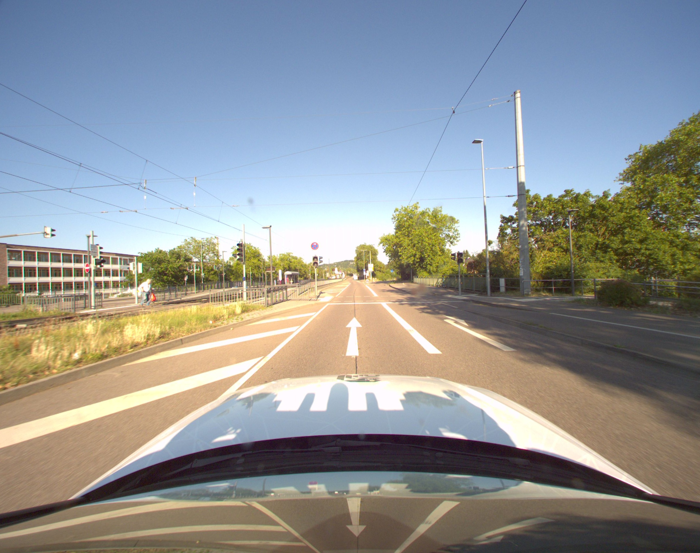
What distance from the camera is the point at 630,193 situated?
2403 centimetres

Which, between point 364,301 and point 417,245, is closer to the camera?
point 364,301

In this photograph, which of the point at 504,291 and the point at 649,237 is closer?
the point at 504,291

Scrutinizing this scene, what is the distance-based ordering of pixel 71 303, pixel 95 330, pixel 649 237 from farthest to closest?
1. pixel 649 237
2. pixel 71 303
3. pixel 95 330

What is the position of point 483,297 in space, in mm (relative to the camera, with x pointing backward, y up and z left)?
(-15555, -1327, -7605)

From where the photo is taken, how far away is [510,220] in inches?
1019

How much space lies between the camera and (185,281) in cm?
4588

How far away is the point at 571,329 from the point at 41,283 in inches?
4416

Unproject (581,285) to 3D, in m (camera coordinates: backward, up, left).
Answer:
(-14.42, -0.56, -12.48)

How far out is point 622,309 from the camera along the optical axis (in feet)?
28.3

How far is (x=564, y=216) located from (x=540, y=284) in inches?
429

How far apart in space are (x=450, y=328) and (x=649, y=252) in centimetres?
2095

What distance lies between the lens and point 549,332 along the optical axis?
21.5 ft

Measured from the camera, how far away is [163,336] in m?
6.16

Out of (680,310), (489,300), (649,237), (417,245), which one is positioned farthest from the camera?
(417,245)

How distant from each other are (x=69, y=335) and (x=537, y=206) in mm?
32490

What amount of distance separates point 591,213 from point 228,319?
2594 centimetres

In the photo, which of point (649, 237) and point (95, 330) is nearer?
point (95, 330)

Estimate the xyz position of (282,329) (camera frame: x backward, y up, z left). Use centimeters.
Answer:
(-792, -162, 220)

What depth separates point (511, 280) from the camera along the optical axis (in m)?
16.6

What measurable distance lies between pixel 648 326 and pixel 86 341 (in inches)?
493

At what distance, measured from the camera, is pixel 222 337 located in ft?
22.8

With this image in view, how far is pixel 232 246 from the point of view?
7241 cm
